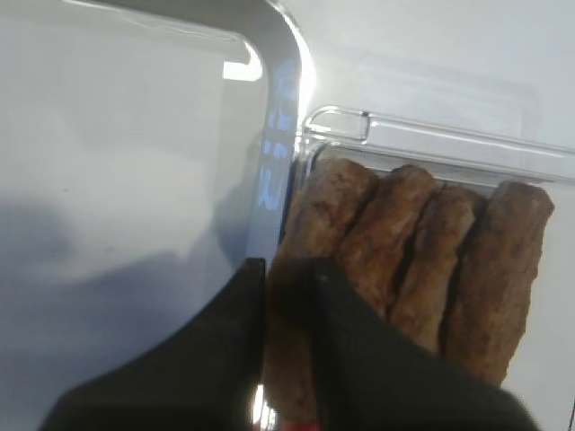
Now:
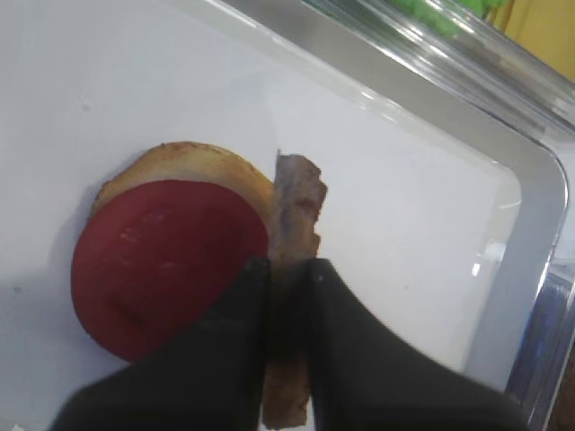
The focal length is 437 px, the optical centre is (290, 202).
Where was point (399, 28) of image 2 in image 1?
out of view
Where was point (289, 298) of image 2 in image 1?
moved
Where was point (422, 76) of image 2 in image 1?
out of view
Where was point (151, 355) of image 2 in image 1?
on the gripper
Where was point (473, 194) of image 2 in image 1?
[179, 81]
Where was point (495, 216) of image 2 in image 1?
[227, 105]
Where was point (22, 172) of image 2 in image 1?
out of view
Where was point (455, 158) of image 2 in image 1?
[130, 32]
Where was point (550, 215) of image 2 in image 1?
[290, 84]
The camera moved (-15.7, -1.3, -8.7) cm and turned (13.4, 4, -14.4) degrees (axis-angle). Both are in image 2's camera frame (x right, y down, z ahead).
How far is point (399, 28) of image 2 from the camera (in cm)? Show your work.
Match in image 1: out of view, so can't triangulate
Depth ≈ 20.9 cm
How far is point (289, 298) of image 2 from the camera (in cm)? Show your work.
Match in image 1: it moved, so can't triangulate
Depth ≈ 11.7 cm
